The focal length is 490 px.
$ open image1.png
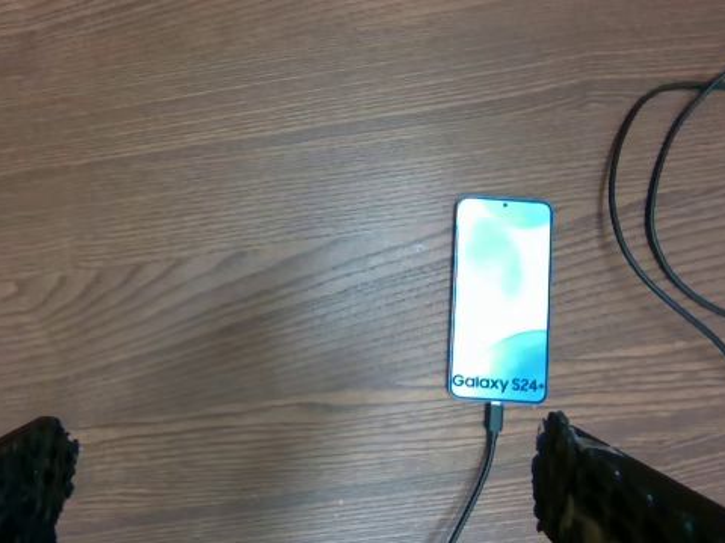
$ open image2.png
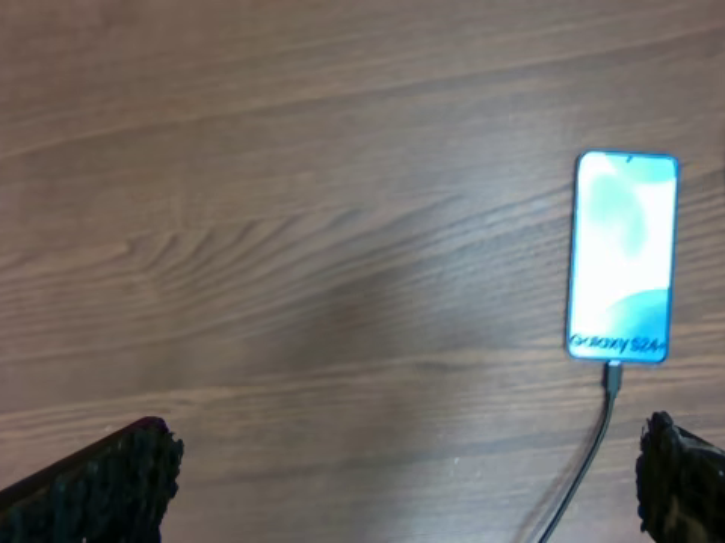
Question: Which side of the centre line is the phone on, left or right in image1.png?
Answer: right

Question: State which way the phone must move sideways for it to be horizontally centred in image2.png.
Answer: left

